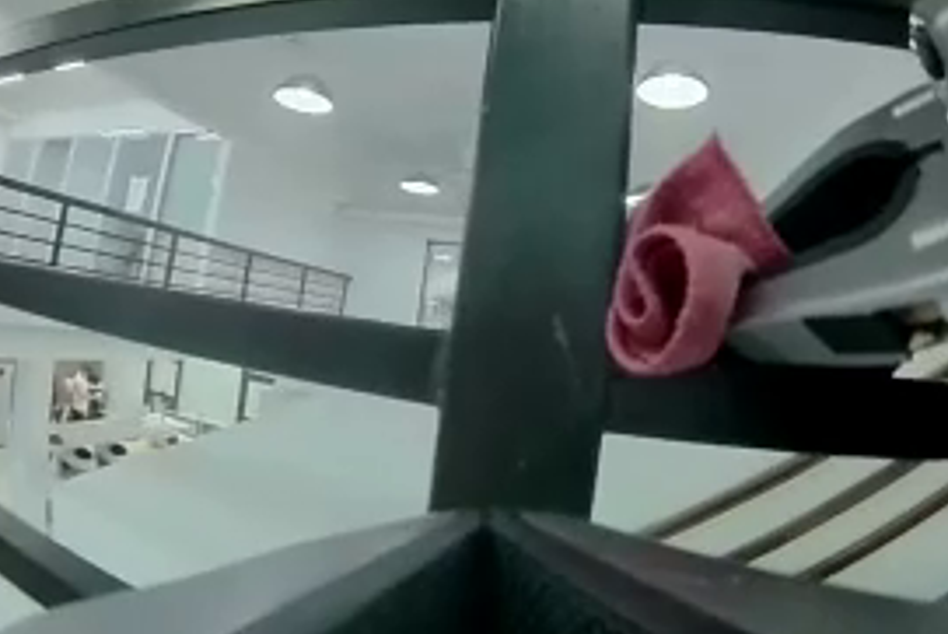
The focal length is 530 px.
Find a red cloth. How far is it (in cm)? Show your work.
Pixel: (697, 232)
Edge pixels: (630, 223), (732, 302)
Span in pixels = √((732 - 630)² + (302 - 223)²) = 129 px
Physical span ≈ 4.5 cm
Distance = focal length × physical span / span in pixels = 530 × 4.5 / 129 = 18.5 cm
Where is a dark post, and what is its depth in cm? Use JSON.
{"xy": [529, 369], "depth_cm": 16.9}
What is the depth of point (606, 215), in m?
0.171
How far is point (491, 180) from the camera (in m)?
0.180
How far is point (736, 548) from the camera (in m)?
1.243
